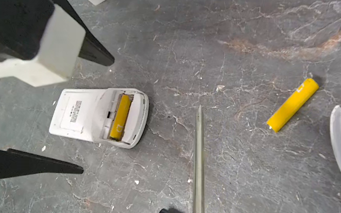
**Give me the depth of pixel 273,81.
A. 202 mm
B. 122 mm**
A

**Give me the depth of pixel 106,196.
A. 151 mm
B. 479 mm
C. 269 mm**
C

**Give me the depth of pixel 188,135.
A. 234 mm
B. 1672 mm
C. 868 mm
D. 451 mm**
A

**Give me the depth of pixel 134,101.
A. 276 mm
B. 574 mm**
A

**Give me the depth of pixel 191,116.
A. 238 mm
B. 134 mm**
A

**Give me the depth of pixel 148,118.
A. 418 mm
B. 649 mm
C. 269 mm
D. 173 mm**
C

